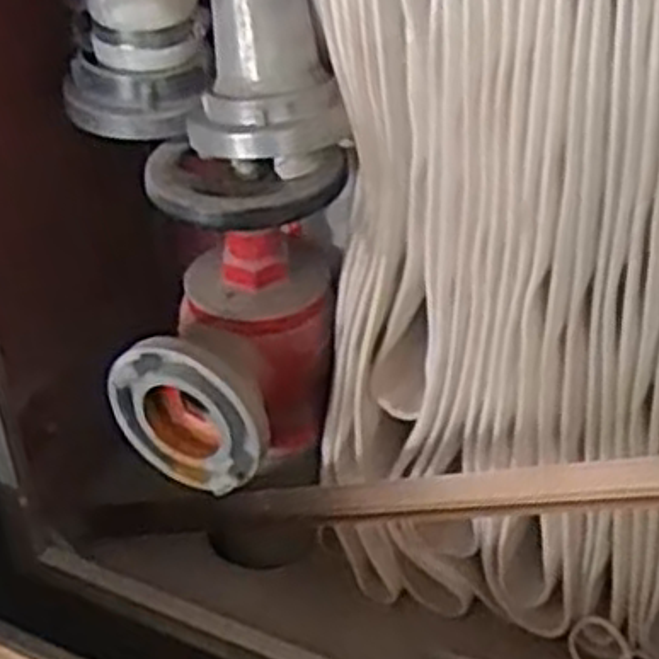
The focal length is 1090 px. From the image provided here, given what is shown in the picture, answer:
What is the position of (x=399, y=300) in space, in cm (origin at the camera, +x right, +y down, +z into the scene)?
(4.2, -1.8, 64.9)

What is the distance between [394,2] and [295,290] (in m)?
0.21

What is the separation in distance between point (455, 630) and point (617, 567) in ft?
0.42

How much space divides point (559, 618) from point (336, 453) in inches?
7.01

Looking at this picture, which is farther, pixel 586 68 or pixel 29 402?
pixel 29 402

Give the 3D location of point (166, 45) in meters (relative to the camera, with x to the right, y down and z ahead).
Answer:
(-0.101, -0.177, 0.665)

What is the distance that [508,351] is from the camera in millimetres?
625

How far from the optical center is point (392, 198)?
1.957 feet

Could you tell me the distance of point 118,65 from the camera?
670 mm

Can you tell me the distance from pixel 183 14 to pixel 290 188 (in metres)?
0.13

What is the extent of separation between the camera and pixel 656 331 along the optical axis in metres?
0.57

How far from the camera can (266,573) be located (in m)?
0.80

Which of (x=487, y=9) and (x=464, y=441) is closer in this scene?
(x=487, y=9)

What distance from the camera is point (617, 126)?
1.690ft

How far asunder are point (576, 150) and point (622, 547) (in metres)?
0.27

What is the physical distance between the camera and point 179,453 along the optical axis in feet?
2.27

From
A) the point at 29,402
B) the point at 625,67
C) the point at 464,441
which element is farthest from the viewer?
the point at 29,402

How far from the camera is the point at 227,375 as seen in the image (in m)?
0.66

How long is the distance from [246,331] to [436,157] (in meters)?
0.17

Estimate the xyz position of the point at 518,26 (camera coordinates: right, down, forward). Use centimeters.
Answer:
(9.0, -14.5, 50.9)

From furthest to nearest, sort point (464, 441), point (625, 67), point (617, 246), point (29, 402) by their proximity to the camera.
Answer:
point (29, 402) → point (464, 441) → point (617, 246) → point (625, 67)

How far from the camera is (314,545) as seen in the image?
792 mm

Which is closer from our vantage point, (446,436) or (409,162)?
(409,162)
